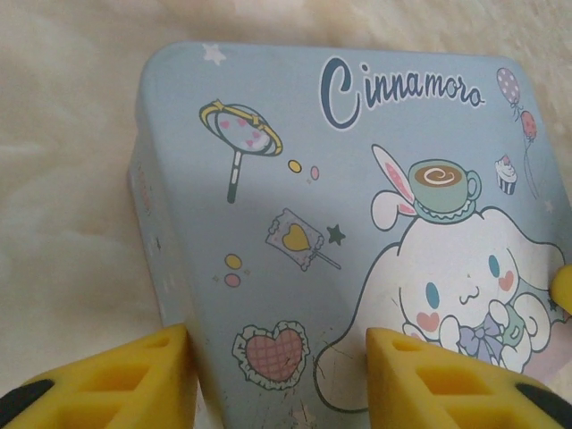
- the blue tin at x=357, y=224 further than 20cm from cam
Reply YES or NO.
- NO
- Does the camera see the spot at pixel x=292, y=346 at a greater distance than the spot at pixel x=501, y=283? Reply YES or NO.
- NO
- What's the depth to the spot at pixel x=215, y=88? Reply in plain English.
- The camera depth at the spot at pixel x=215, y=88 is 8.7cm.
